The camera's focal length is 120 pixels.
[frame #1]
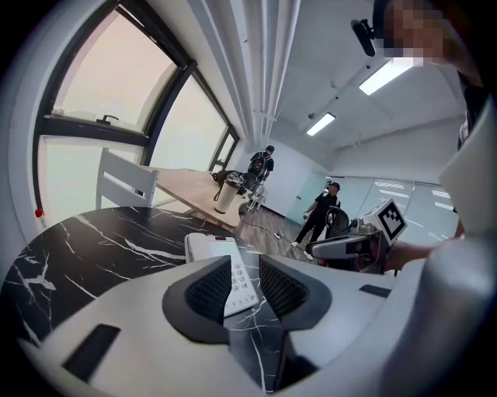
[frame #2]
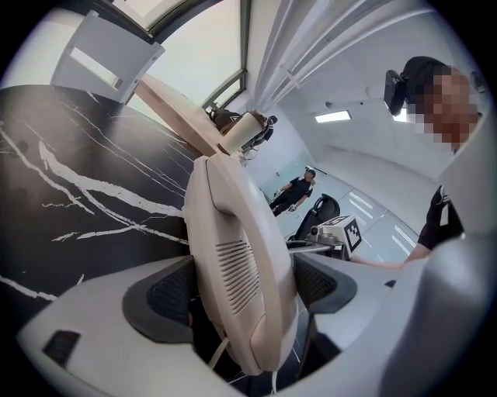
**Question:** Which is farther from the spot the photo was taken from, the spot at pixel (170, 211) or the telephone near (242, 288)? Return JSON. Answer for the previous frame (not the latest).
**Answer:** {"result": "spot at pixel (170, 211)"}

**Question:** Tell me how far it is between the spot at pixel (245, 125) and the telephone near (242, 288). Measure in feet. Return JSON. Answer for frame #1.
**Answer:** {"result_ft": 9.0}

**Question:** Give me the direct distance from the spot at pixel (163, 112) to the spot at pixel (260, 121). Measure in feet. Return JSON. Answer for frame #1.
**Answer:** {"result_ft": 5.9}

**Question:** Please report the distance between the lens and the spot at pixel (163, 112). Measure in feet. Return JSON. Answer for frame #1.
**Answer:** {"result_ft": 2.5}

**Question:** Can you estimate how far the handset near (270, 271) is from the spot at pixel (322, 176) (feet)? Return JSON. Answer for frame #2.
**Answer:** {"result_ft": 13.9}

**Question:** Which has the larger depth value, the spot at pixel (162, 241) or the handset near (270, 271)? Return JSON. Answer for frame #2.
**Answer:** {"result": "spot at pixel (162, 241)"}

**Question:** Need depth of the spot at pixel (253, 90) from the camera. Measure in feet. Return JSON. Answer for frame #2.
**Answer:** {"result_ft": 6.9}

